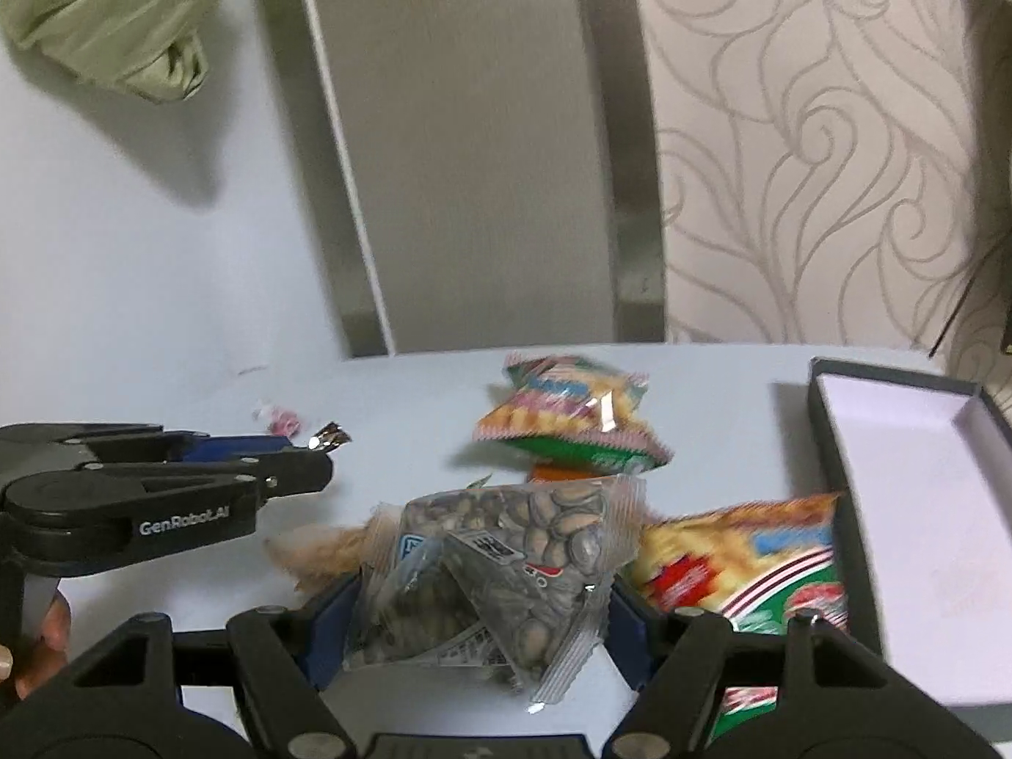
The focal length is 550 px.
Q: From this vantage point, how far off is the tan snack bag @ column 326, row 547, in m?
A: Somewhere near 0.276 meters.
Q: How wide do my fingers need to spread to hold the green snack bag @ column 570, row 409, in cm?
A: Around 9.8 centimeters across.
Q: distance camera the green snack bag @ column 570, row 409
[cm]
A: I'd estimate 31.9 centimeters.
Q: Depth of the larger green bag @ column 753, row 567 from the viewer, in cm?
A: It's 18.2 centimeters away.
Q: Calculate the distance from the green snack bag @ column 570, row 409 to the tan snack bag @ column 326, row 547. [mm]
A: About 158 millimeters, straight-line.
